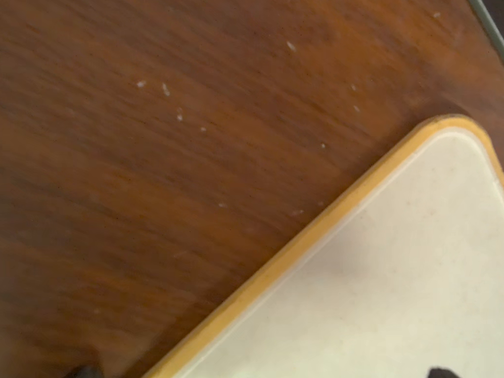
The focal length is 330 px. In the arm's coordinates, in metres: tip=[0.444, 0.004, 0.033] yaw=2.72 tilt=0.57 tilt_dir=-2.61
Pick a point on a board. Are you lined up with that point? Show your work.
Board: at (409, 284)
Going straight down, the gripper lands at: (246, 348)
Gap right in the picture ~ 0.066 m
Gap up in the picture ~ 0.013 m
Picture right, in the arm's axes = (cos(yaw), sin(yaw)) = (cos(2.72), sin(2.72)) = (-0.912, 0.409)
Picture up, in the arm's axes = (-sin(yaw), cos(yaw)) = (-0.409, -0.912)
Move = gap right * picture right + gap up * picture up = 0.066 * (-0.912, 0.409) + 0.013 * (-0.409, -0.912) = (-0.066, 0.015) m
Goal = tip + move = (0.444, 0.004) + (-0.066, 0.015) = (0.378, 0.019) m
Distance to move = sqrt((-0.066)**2 + 0.015**2) = 0.068 m
Lined up (within 0.02 m)? 0.068 >= 0.02, so no
